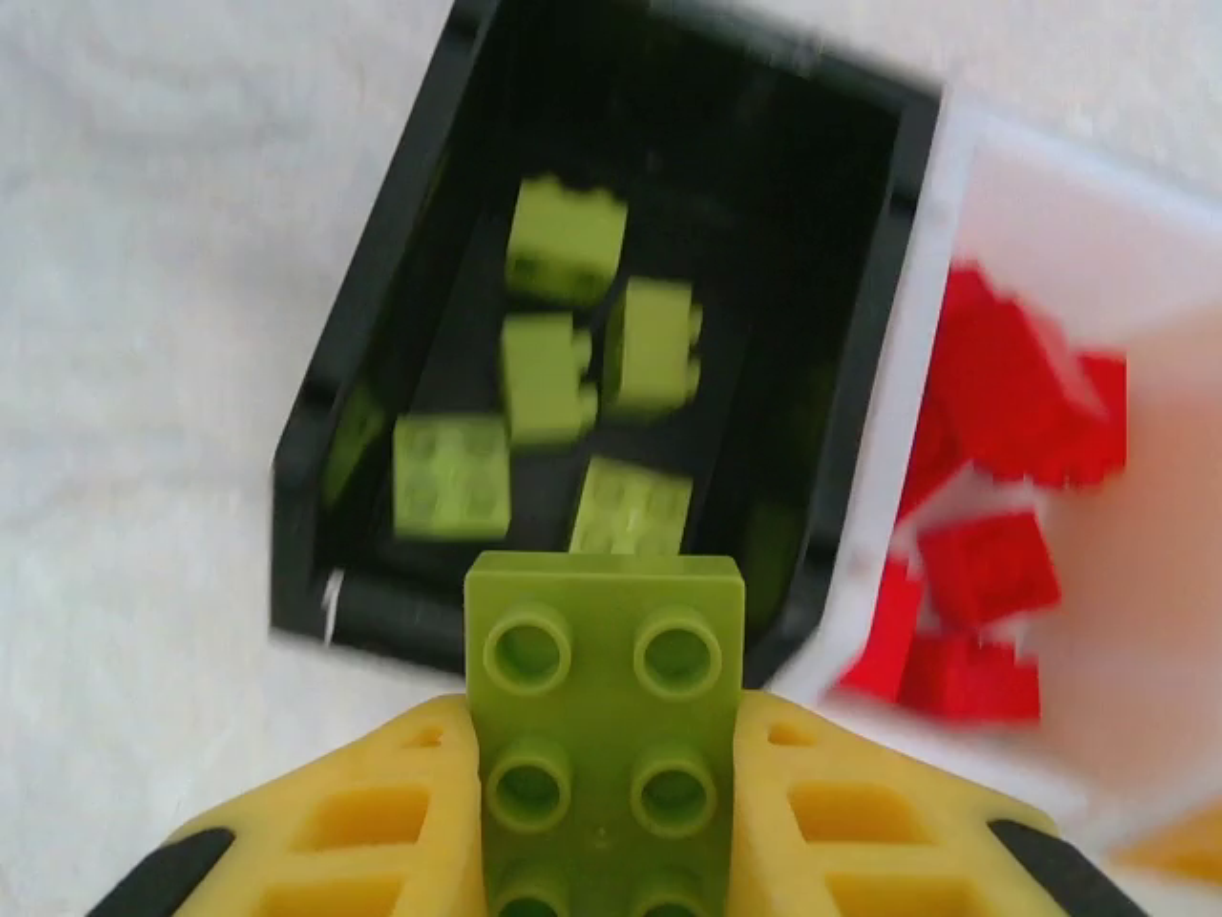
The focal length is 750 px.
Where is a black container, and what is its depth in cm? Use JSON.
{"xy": [766, 157], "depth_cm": 22.0}
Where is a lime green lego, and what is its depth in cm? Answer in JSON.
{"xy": [604, 658], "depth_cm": 8.2}
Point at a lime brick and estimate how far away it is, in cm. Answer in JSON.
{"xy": [634, 507], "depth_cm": 21.8}
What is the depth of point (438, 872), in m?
0.056
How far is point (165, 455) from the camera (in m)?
0.219
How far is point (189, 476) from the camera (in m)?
0.220
